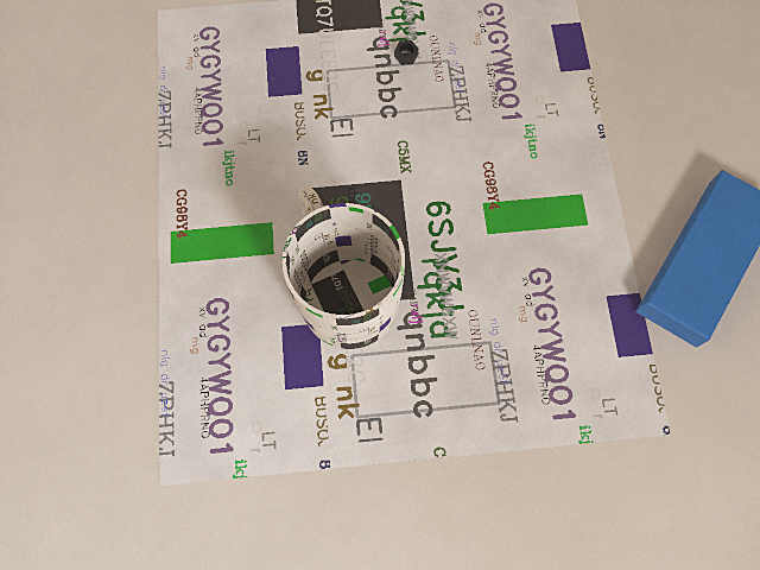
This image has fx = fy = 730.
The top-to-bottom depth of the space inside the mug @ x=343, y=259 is 8.4 centimetres.
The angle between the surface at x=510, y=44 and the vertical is 90 degrees.
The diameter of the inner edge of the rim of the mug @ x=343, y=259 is 6.6 centimetres.
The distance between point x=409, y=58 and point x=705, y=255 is 25.7 centimetres.
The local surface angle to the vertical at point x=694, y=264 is 90 degrees.
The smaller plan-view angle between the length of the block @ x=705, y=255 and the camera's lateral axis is 57 degrees.
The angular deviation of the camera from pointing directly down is 18 degrees.
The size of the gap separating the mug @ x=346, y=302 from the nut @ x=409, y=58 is 14.9 centimetres.
